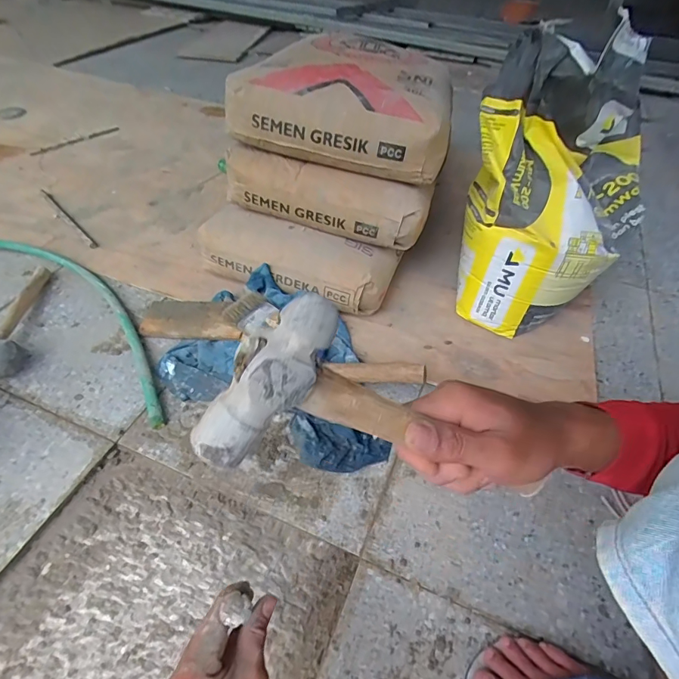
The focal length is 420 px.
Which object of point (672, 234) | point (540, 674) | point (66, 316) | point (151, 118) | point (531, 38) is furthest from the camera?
point (151, 118)

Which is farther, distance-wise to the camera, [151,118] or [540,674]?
[151,118]

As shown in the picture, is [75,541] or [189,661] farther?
[75,541]

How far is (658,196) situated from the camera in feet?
4.079

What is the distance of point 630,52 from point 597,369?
515 millimetres

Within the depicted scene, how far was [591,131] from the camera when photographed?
0.722 meters

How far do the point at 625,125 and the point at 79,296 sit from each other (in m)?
1.119

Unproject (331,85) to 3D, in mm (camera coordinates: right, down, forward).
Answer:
(-12, -393, 657)

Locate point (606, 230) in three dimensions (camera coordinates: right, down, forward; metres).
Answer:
(0.472, -0.191, 0.748)

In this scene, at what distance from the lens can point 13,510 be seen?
570 millimetres

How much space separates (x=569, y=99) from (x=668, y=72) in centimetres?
174.5

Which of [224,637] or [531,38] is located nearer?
[224,637]

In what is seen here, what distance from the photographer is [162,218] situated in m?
1.031

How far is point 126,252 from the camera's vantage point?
94.2 centimetres

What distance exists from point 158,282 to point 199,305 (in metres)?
0.135

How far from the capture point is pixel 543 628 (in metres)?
0.509

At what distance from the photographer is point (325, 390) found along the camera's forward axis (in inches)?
8.87

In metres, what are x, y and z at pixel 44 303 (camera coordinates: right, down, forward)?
(-0.577, -0.070, 0.831)

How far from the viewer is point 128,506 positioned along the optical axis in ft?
1.946

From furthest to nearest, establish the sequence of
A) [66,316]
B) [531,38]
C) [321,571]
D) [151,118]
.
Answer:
1. [151,118]
2. [66,316]
3. [531,38]
4. [321,571]

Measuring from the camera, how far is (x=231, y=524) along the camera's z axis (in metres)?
0.582

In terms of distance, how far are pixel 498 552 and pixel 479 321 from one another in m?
0.418

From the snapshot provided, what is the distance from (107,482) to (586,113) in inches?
36.74
